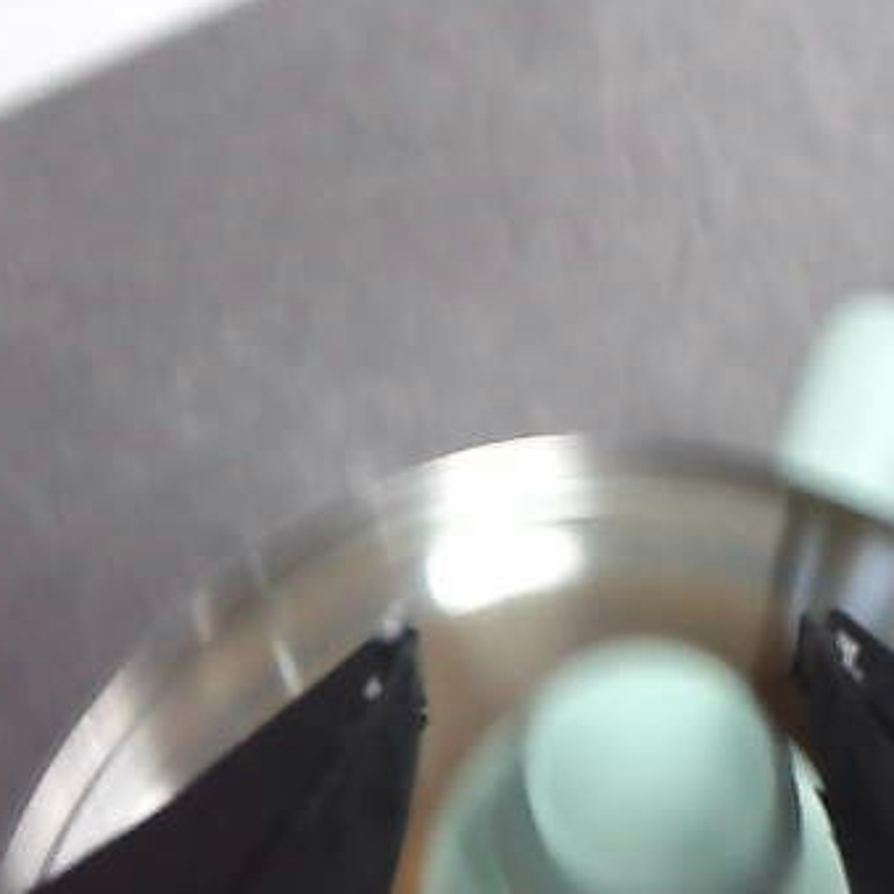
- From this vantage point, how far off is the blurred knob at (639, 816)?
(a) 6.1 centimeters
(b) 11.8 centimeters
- (b) 11.8 centimeters
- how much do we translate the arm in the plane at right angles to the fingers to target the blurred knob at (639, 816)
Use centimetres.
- 0.1 centimeters right, 1.2 centimeters down
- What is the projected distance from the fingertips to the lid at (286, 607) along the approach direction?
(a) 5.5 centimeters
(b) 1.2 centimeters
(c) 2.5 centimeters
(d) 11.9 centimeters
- (a) 5.5 centimeters
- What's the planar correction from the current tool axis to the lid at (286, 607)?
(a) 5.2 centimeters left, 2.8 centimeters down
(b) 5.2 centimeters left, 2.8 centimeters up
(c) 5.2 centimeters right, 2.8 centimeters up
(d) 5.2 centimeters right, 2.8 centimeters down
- (a) 5.2 centimeters left, 2.8 centimeters down
